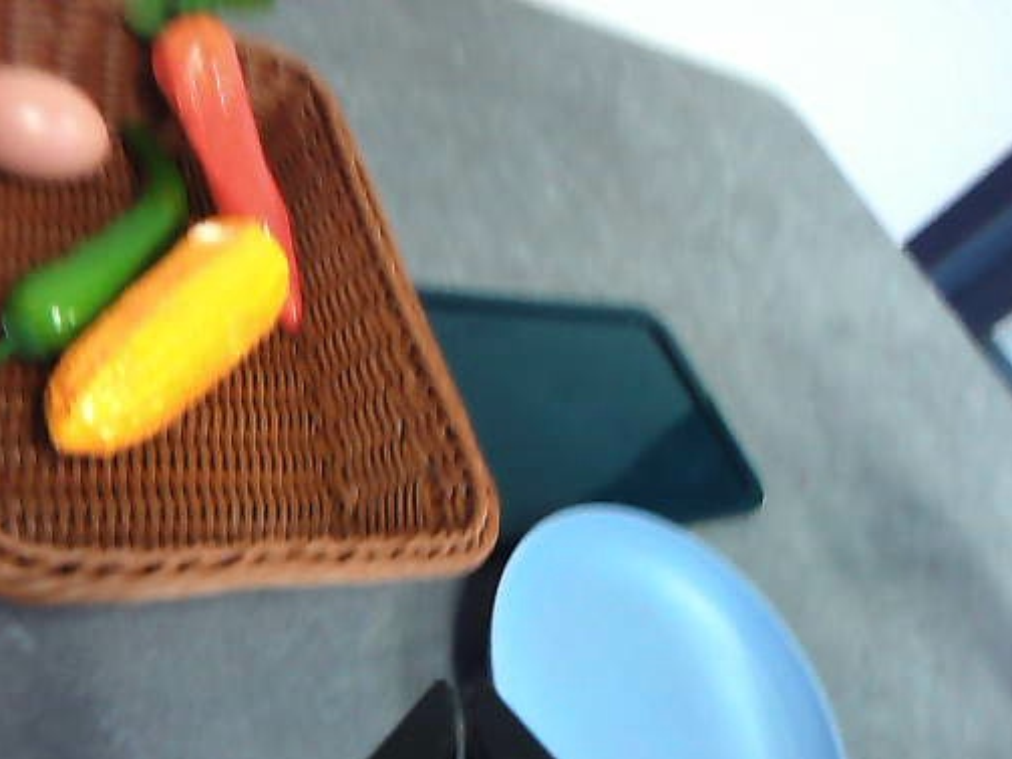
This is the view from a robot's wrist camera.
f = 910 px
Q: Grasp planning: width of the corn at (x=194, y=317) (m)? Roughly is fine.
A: approx. 0.05 m
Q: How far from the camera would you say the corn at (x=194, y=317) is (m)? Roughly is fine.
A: approx. 0.34 m
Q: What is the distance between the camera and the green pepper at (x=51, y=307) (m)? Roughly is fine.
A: approx. 0.33 m
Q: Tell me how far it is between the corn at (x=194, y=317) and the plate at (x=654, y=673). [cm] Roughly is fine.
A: approx. 27 cm
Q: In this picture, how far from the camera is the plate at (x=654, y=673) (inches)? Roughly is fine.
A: approx. 17 in
